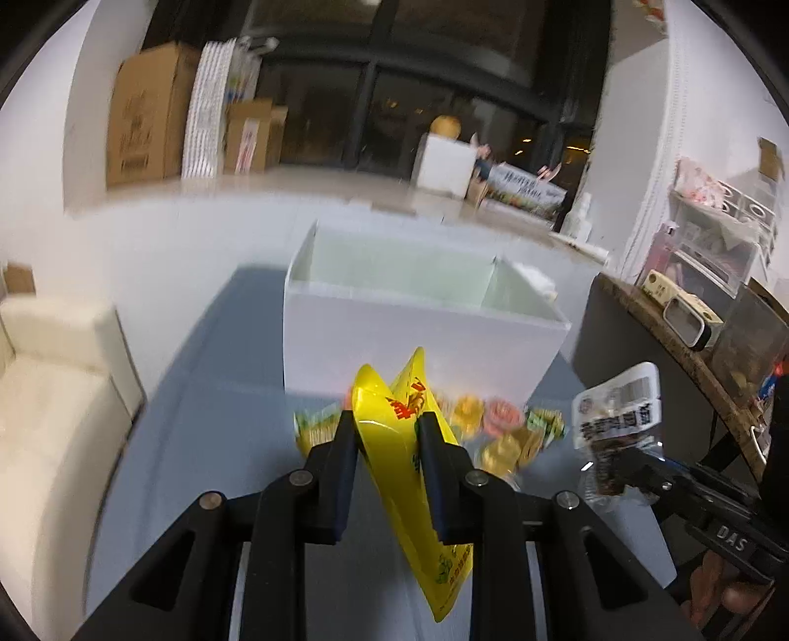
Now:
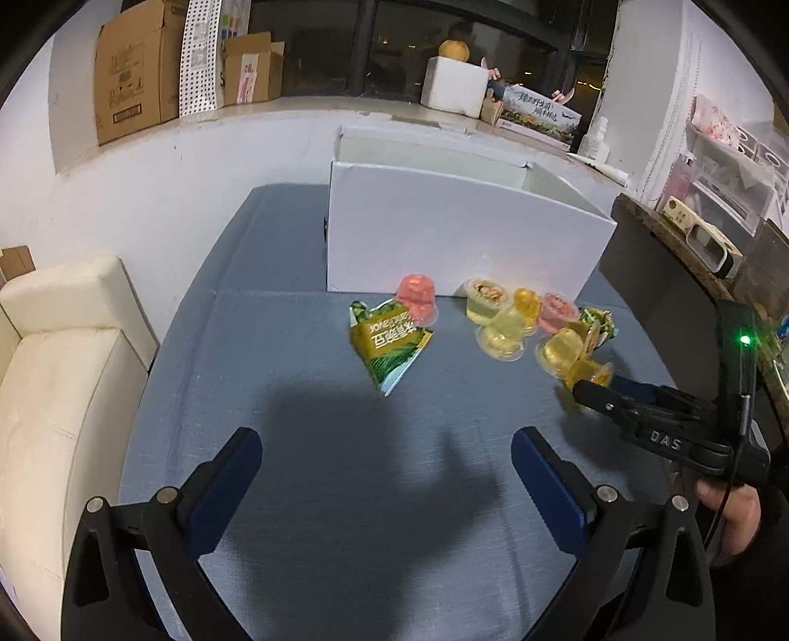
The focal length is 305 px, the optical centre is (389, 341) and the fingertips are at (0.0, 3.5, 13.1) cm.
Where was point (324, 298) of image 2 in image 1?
[281, 398]
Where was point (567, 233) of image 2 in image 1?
[516, 342]
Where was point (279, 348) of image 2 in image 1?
[237, 443]
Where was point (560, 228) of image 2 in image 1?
[506, 341]
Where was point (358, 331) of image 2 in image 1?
[299, 441]
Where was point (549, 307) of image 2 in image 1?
[492, 415]
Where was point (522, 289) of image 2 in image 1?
[465, 398]
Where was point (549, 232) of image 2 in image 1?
[495, 345]
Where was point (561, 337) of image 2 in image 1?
[501, 444]
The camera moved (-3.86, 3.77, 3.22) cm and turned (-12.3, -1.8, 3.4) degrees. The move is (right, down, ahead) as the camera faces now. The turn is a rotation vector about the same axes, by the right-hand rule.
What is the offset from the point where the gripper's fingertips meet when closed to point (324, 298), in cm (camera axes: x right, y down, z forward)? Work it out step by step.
Match in image 1: (281, 398)
Lens distortion: too large to triangulate
Depth ~ 26.5 cm
Right of the camera = (x - centre x) * depth / focal length = (324 - 389) * 26.5 / 305 = -5.6 cm
Down from the camera = (y - centre y) * depth / focal length = (298 - 341) * 26.5 / 305 = -3.7 cm
From the fingertips = (right, down, depth) - fingertips = (-5.6, -3.7, 26.5) - (0.0, 3.5, 13.1) = (-5.6, -7.2, 13.4) cm
Would the fingertips close on that exact spot? no
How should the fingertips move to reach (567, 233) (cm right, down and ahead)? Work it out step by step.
Match in image 1: (516, 342)
Lens distortion: too large to triangulate
Depth ~ 24.3 cm
Right of the camera ~ 17.2 cm
Down from the camera ~ -10.4 cm
From the fingertips = (right, down, depth) - fingertips = (17.2, -10.4, 24.3) - (0.0, 3.5, 13.1) = (17.2, -13.9, 11.2) cm
Would the fingertips close on that exact spot? no
